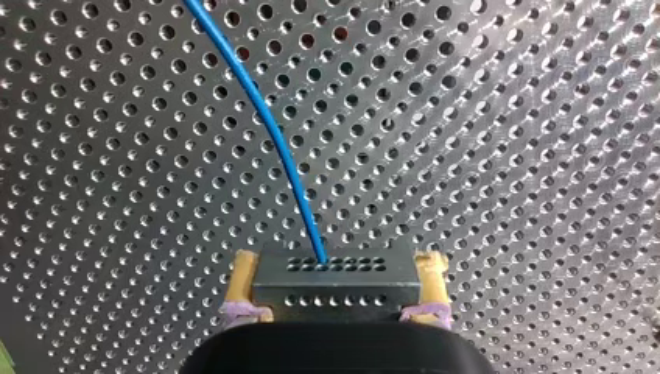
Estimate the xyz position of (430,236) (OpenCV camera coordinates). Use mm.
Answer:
(72, 26, 342)

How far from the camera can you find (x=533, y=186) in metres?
0.321

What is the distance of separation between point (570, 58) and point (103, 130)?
0.295 meters

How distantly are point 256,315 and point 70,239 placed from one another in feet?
0.961

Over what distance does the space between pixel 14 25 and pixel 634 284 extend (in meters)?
0.459

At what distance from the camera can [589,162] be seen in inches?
12.33

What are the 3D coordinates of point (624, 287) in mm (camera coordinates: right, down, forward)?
(225, 67, 362)

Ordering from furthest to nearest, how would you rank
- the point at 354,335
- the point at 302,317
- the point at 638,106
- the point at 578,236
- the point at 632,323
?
the point at 632,323, the point at 578,236, the point at 638,106, the point at 302,317, the point at 354,335

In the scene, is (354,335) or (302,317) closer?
(354,335)

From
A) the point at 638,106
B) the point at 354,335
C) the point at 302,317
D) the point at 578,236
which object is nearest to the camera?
the point at 354,335

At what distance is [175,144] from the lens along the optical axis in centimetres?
31.1

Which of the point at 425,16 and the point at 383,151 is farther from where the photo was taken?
the point at 383,151

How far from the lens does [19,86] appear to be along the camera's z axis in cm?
29.5

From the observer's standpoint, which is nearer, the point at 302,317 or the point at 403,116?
the point at 302,317

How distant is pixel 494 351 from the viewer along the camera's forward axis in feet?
1.295

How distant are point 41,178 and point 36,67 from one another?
78mm

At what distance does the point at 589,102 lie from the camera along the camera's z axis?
0.293 meters

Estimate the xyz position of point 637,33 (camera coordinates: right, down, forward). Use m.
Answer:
(0.179, -0.098, 0.275)

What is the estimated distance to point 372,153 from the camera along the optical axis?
312 millimetres

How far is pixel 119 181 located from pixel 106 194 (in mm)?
14

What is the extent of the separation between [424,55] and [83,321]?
1.102 ft

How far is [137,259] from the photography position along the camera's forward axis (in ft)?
1.166

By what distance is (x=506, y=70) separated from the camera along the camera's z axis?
11.24 inches
